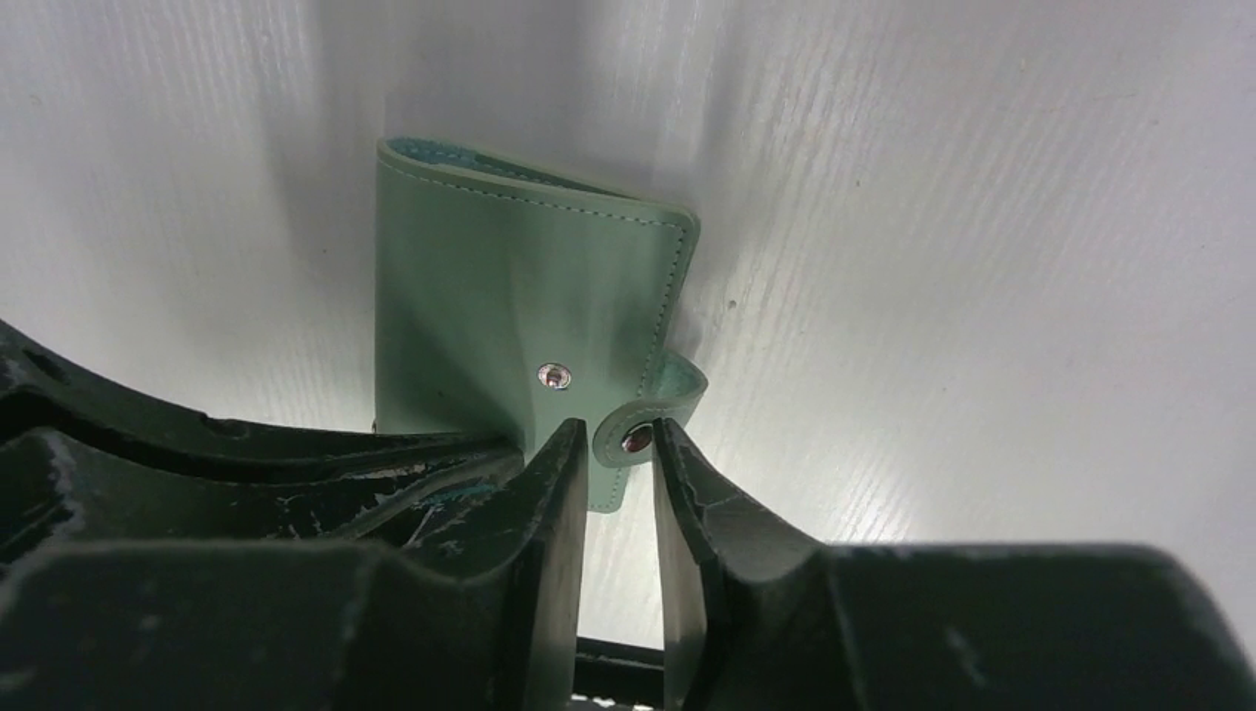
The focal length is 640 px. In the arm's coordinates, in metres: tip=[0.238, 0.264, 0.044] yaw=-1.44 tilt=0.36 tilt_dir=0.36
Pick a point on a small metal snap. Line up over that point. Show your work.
Small metal snap: at (556, 376)
Where the gripper would land: (625, 379)
Gap right in the picture ≈ -0.018 m
Gap up in the picture ≈ 0.000 m
Picture right, in the arm's axes = (cos(yaw), sin(yaw)) = (cos(-1.44), sin(-1.44)) = (0.130, -0.991)
Picture up, in the arm's axes = (-sin(yaw), cos(yaw)) = (0.991, 0.130)
Move = gap right * picture right + gap up * picture up = -0.018 * (0.130, -0.991) + 0.000 * (0.991, 0.130) = (-0.002, 0.018) m
Goal = tip + move = (0.238, 0.264) + (-0.002, 0.018) = (0.236, 0.282) m
Distance to move = sqrt((-0.002)^2 + 0.018^2) = 0.018 m
Lined up before moving (within 0.02 m)? 0.018 < 0.02, so yes
